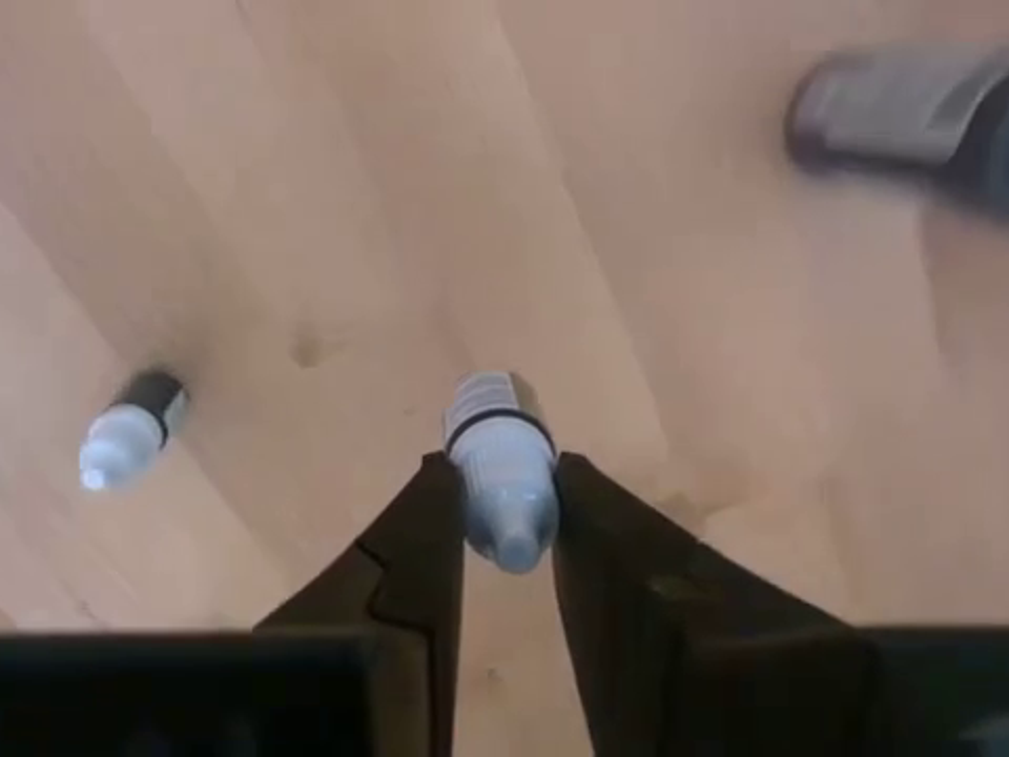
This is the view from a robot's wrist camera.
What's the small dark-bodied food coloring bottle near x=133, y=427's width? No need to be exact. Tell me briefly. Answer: 18 millimeters wide.
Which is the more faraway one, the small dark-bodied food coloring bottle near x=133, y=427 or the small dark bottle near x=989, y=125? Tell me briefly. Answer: The small dark-bodied food coloring bottle.
